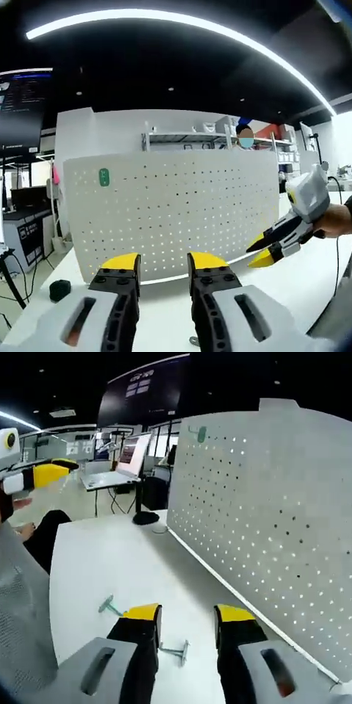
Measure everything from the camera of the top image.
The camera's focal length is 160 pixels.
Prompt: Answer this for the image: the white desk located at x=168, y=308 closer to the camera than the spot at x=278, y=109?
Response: yep

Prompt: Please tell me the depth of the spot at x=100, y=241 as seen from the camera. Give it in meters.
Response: 0.34 m

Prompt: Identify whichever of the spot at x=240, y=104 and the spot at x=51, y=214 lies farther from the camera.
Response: the spot at x=240, y=104

